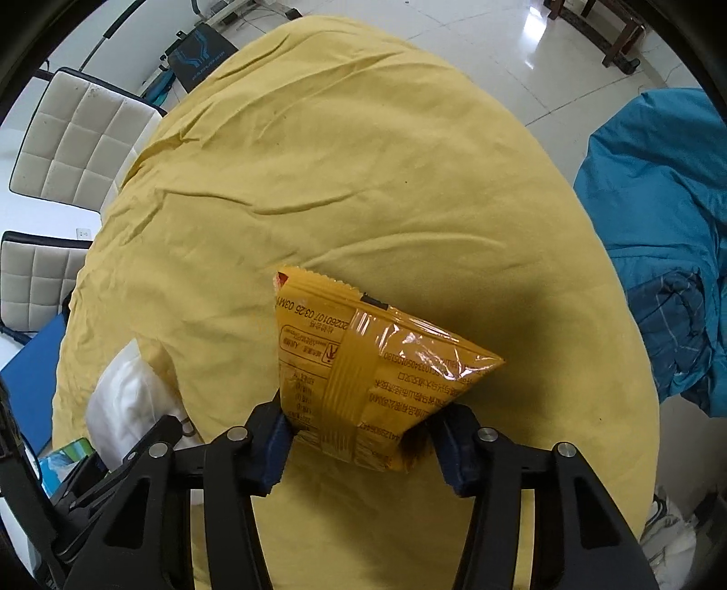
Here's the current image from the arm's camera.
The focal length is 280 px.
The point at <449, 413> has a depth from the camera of 88 millimeters.
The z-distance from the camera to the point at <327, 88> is 101 millimeters.
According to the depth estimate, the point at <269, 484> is 67 millimeters from the camera.
